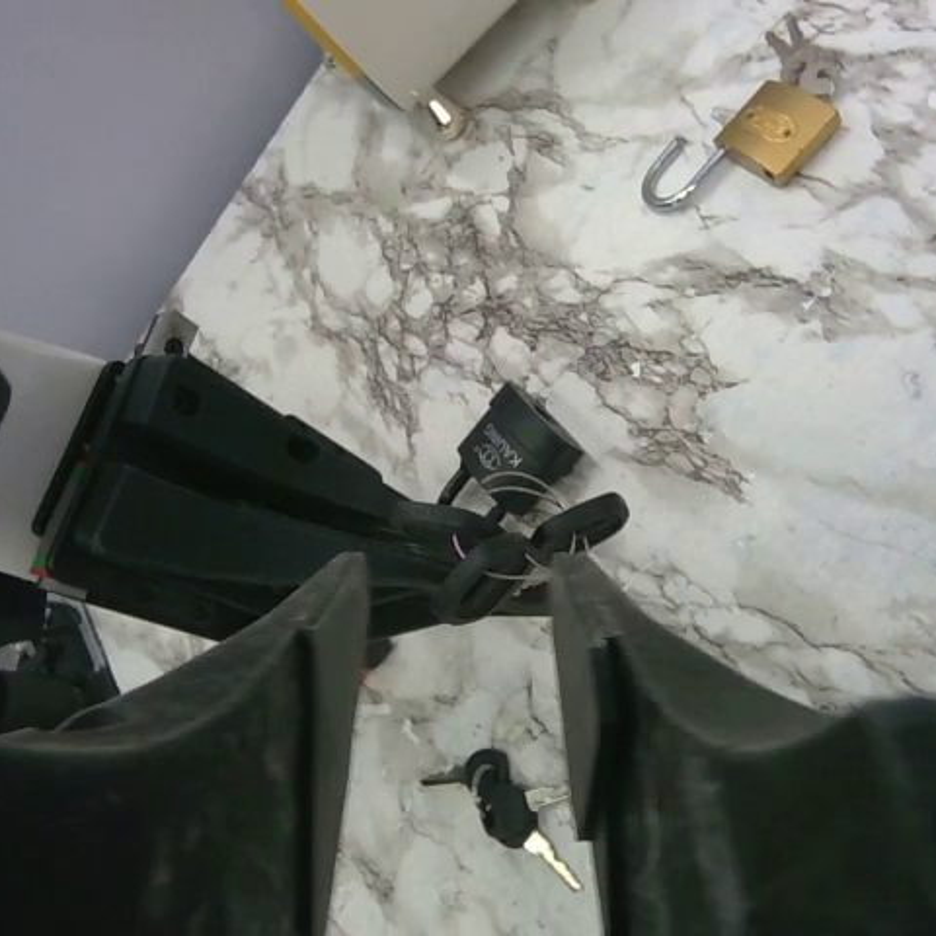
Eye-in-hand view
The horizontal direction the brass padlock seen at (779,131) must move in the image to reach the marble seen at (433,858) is left.
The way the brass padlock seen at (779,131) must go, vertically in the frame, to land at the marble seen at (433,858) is down.
